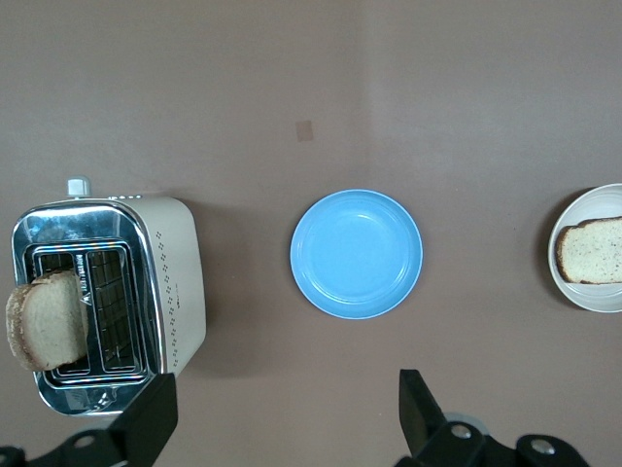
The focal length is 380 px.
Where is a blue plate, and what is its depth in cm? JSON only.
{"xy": [357, 248], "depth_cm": 58.2}
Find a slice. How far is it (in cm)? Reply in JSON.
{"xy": [588, 247], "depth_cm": 56.8}
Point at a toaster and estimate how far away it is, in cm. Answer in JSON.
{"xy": [130, 247], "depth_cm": 40.6}
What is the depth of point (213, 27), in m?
0.546
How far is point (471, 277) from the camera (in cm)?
59.4
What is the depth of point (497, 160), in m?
0.570
